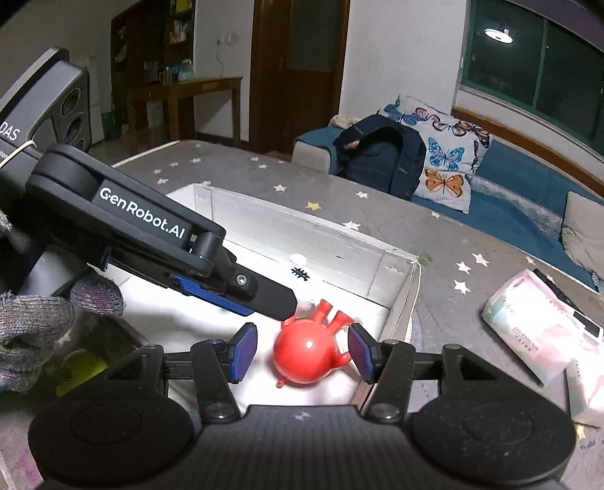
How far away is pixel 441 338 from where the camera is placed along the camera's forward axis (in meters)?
0.259

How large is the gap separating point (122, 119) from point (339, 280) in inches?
179.61

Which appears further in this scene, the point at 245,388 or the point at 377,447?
the point at 245,388

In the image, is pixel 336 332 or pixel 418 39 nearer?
pixel 336 332

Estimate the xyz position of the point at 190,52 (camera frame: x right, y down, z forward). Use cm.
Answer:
(-116.9, -220.6, 217.9)

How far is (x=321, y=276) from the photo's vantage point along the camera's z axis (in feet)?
1.008

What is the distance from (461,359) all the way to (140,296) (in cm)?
30.0

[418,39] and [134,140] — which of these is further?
[134,140]

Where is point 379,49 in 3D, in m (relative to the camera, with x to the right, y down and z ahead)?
(0.536, -1.448, 1.461)

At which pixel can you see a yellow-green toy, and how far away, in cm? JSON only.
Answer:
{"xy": [81, 368], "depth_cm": 15.3}

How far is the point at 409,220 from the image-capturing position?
44.3 cm

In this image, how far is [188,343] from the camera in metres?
0.235

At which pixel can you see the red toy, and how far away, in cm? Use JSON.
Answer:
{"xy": [308, 356], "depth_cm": 19.1}

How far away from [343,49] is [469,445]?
7.185 ft

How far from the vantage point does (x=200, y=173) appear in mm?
532

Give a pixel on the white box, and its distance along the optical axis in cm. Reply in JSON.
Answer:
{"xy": [381, 264], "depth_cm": 26.2}

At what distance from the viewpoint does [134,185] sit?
0.083 m

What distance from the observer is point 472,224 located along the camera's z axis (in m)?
1.154

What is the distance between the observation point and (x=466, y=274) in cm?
34.1

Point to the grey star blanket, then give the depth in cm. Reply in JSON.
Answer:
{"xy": [453, 234], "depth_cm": 42.3}

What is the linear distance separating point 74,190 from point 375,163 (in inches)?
49.58
